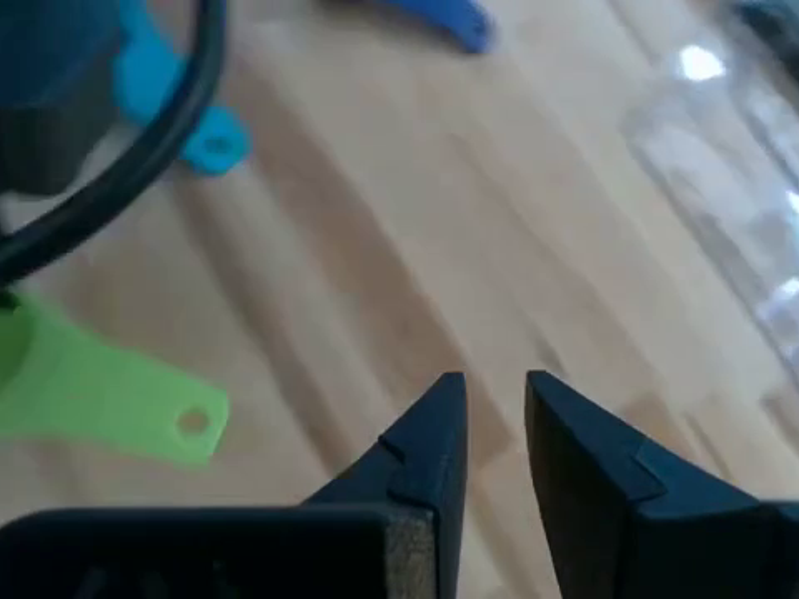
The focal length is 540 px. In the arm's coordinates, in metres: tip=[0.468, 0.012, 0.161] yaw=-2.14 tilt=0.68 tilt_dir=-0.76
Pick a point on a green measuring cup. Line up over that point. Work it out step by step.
Green measuring cup: at (15, 375)
Spot straight below the gripper: (415, 439)
Error right in the picture ≈ -0.147 m
Error up in the picture ≈ 0.015 m
Picture right, in the arm's axes = (cos(yaw), sin(yaw)) = (cos(-2.14), sin(-2.14)) = (-0.539, -0.842)
Picture up, in the arm's axes = (-sin(yaw), cos(yaw)) = (0.842, -0.539)
Move = error right × picture right + error up × picture up = -0.147 × (-0.539, -0.842) + 0.015 × (0.842, -0.539) = (0.092, 0.116) m
Target = tip + move = (0.468, 0.012) + (0.092, 0.116) = (0.560, 0.128) m
Length of the move = √(0.092² + 0.116²) = 0.148 m
Already lined up (within 0.02 m)? 0.148 ≥ 0.02, so no
